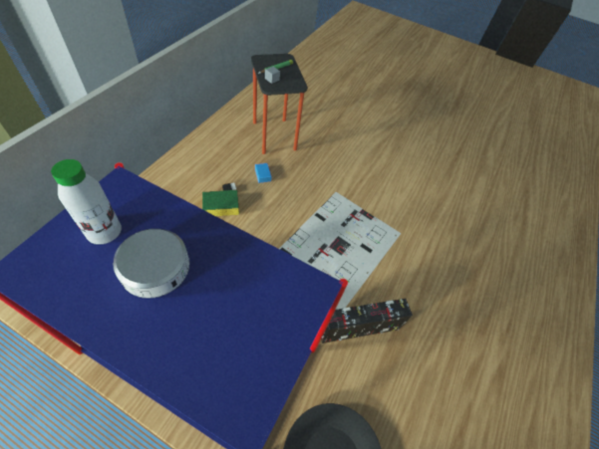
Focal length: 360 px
Q1. Range to the sponge located at column 220, row 202 (inches)? Leave out the unit.
A1. 35.0

Q2. Range to the spot at column 366, row 135 (inches)? Leave out the unit.
A2. 45.3

Q3. Range to the block located at column 263, row 172 (inches)? Leave out the unit.
A3. 38.6

Q4. Range to the spot at column 269, row 160 (inches)? Leave out the unit.
A4. 40.9

Q5. Range to the bottle located at column 86, row 202 (inches)? Leave out the unit.
A5. 16.2

Q6. Range to the spot at column 181, row 393 (inches)? Leave out the unit.
A6. 15.1

